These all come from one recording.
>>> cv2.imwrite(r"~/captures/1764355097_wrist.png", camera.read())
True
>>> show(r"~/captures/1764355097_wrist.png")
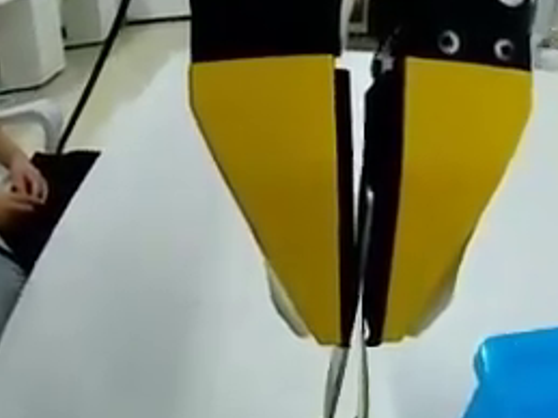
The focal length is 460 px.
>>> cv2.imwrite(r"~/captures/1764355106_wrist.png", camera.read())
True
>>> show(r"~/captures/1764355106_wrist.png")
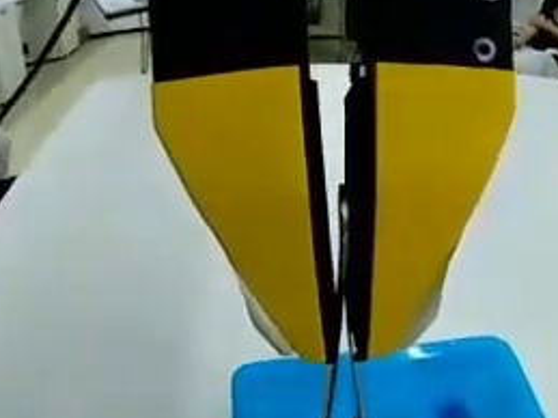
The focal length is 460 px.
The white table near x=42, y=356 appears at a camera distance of 24.2 centimeters.
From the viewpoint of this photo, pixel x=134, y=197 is 38.4 centimeters away.
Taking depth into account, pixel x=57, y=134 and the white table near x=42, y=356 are 34.4 centimeters apart.
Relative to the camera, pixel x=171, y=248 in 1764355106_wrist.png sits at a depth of 32.4 centimeters.
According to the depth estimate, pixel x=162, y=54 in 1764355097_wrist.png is 340.9 centimeters from the camera.
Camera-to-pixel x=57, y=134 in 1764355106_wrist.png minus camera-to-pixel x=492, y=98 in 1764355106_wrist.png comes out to 45.0 centimeters.
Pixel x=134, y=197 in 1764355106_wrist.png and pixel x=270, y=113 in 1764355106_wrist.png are 34.6 centimeters apart.
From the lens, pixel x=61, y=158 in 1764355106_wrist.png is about 45.5 centimeters away.
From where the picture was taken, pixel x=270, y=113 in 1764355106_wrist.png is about 6.1 centimeters away.
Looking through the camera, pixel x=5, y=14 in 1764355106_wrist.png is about 274.8 centimeters away.
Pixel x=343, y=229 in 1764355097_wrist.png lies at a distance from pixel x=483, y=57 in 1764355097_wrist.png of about 3.4 centimeters.
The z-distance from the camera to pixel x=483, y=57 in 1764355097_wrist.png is 6.1 centimeters.
